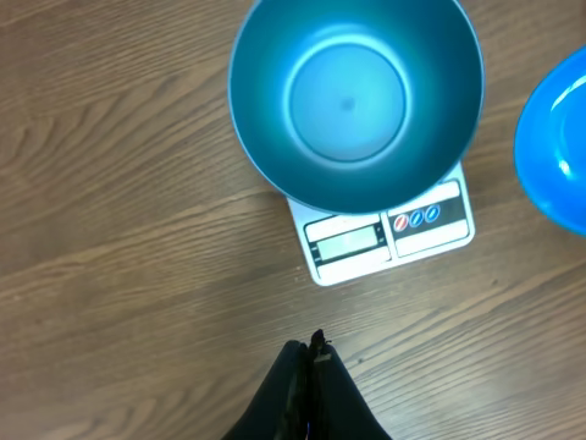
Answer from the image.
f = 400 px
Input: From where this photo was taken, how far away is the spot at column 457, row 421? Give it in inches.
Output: 15.1 in
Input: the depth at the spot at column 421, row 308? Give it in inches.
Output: 14.7 in
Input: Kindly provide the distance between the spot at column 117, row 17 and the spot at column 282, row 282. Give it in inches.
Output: 11.0 in
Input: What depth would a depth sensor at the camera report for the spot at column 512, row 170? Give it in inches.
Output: 13.9 in
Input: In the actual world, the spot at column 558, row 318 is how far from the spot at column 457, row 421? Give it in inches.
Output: 5.6 in
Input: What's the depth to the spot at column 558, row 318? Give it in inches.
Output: 14.4 in
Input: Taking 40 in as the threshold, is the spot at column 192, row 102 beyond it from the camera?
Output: No
